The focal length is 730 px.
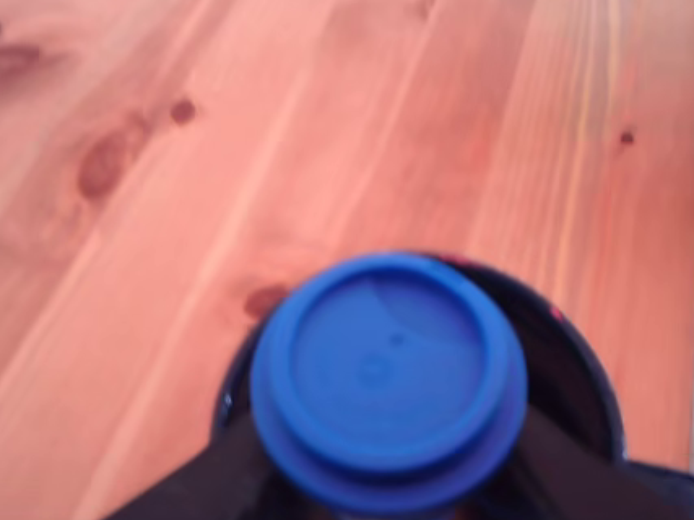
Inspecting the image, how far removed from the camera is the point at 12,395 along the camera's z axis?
251 millimetres

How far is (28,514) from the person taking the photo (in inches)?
9.12

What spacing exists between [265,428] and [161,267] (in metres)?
0.195

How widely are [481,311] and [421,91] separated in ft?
0.789

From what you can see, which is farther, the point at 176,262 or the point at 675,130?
the point at 675,130

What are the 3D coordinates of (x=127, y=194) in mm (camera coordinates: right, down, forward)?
(-87, -26, 293)

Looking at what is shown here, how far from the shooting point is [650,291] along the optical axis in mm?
269

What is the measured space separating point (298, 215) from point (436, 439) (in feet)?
0.684

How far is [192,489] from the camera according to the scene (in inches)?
3.44

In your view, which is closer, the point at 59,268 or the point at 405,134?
the point at 59,268

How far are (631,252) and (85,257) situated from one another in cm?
20.6

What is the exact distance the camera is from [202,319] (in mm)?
265

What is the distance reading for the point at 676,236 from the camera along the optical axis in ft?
0.922

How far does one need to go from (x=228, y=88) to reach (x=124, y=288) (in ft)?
0.342

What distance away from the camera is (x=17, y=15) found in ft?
1.136

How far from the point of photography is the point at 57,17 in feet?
1.134

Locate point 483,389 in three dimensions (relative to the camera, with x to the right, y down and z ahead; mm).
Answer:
(16, 16, 89)

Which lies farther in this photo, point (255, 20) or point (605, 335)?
point (255, 20)

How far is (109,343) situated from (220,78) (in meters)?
0.130

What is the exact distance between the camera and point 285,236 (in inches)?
11.13

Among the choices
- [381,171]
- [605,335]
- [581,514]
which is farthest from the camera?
[381,171]

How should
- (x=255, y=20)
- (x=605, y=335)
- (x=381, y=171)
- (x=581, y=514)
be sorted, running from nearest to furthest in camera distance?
1. (x=581, y=514)
2. (x=605, y=335)
3. (x=381, y=171)
4. (x=255, y=20)

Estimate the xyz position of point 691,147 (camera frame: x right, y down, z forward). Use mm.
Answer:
(144, -47, 304)
